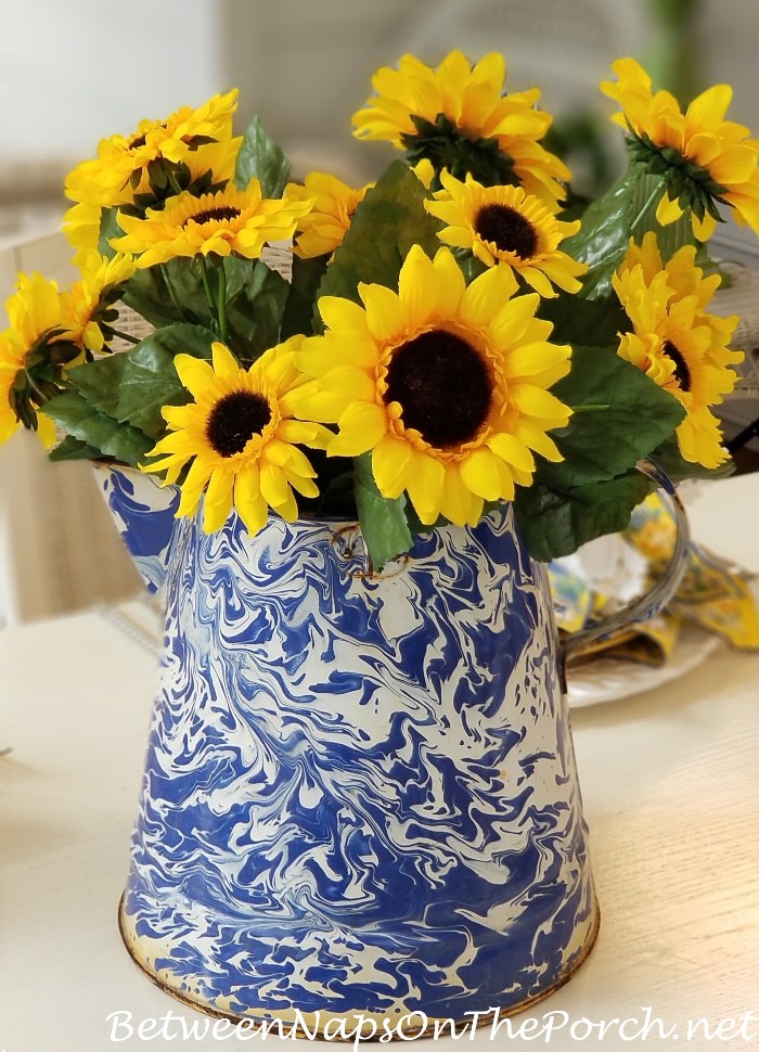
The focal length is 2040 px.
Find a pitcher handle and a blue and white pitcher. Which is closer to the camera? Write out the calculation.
Pitcher handle: pixel (661, 584), depth ~ 112.1 cm
Blue and white pitcher: pixel (352, 772), depth ~ 99.0 cm
Comparison: 99.0 < 112.1
Closer to the camera: blue and white pitcher
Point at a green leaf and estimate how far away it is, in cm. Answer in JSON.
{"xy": [382, 234], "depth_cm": 94.9}
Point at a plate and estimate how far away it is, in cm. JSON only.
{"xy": [637, 674], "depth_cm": 140.9}
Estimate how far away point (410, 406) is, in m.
0.896
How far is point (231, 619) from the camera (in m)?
0.993
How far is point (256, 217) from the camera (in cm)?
94.0
